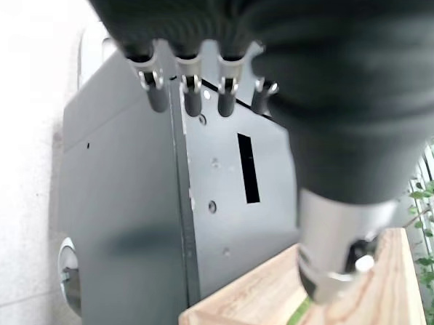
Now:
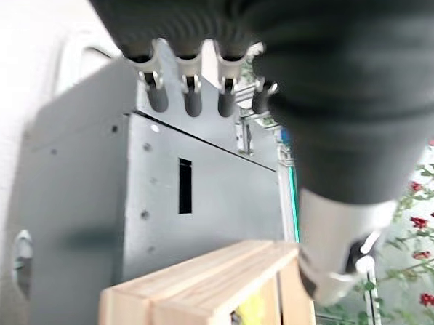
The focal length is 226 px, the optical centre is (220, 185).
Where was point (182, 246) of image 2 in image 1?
[255, 243]
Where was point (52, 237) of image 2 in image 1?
[99, 244]
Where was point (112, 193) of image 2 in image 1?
[168, 181]
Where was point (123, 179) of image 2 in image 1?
[182, 161]
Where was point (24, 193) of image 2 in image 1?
[62, 197]
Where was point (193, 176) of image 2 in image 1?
[254, 156]
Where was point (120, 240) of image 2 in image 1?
[189, 241]
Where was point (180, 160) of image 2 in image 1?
[238, 135]
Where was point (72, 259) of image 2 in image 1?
[126, 269]
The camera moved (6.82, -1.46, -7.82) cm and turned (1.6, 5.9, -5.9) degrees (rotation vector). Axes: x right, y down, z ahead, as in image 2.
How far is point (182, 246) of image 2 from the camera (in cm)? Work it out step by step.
Match in image 1: (255, 243)
Lens distortion: small
Without the rotation = (255, 243) rotated by (-1.6, -5.9, 5.9) degrees = (225, 251)
Disparity in x = 225 - 182 = 43 px
Pixels from centre = 225 - 220 = 5 px
Depth = (focal length × move right - pixels from centre × move ahead) / disparity = (226 × 6.82 - 5 × (-7.82)) / 43 = (1541.32 - (-39.1)) / 43 = 1580.42 / 43 = 36.8 cm
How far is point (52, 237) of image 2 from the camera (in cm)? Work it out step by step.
Match in image 1: (99, 244)
Lens distortion: small
Without the rotation = (99, 244) rotated by (-1.6, -5.9, 5.9) degrees = (60, 240)
Disparity in x = 60 - 52 = 8 px, too small to triangulate
Depth ≈ 38.1 cm
